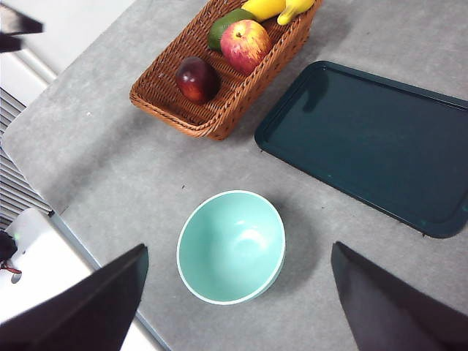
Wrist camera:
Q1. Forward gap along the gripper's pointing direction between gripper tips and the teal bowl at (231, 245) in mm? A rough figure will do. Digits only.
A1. 231

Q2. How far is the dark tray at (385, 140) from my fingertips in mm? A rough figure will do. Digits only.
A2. 326

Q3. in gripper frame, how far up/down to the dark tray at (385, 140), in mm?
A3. down: 32

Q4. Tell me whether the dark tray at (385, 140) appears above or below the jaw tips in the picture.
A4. above

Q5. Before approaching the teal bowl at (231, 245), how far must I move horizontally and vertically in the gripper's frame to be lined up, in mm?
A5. left: 10 / down: 149

